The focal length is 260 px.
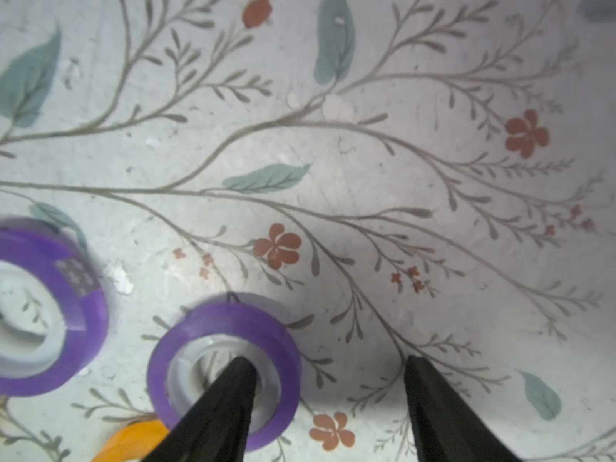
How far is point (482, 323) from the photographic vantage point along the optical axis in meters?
0.09

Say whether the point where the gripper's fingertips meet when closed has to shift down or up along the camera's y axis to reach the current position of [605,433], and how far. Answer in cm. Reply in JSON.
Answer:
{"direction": "down", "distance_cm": 2.9}

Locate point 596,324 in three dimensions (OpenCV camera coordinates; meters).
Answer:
(0.109, 0.033, 0.089)

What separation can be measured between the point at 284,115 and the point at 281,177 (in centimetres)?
1.8

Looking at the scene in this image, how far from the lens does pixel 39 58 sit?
8.5 centimetres

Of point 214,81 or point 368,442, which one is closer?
point 214,81

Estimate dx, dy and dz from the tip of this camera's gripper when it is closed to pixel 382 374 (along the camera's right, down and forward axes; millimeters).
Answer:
(20, 3, 3)

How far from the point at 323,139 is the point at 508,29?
64 millimetres

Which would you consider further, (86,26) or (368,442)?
(368,442)

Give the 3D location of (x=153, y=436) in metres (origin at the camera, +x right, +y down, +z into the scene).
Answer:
(-0.059, 0.074, 0.106)

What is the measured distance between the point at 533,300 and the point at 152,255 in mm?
138

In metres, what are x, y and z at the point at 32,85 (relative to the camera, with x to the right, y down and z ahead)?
(-0.085, -0.042, 0.087)

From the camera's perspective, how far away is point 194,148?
87 millimetres

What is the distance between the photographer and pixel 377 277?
0.299ft

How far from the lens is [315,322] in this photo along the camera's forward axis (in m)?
0.10

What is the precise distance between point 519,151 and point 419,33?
0.157 feet

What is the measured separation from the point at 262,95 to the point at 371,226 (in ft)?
0.17

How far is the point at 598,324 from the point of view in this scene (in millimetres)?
89

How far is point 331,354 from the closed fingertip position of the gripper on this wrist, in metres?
0.006

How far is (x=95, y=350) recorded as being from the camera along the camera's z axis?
102 mm

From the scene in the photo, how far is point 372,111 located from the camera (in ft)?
0.26

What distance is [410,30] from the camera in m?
0.07

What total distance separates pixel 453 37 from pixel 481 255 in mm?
67

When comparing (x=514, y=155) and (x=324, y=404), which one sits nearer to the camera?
(x=514, y=155)

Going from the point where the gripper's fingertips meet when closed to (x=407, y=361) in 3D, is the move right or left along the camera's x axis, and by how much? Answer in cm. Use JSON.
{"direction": "right", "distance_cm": 2.9}
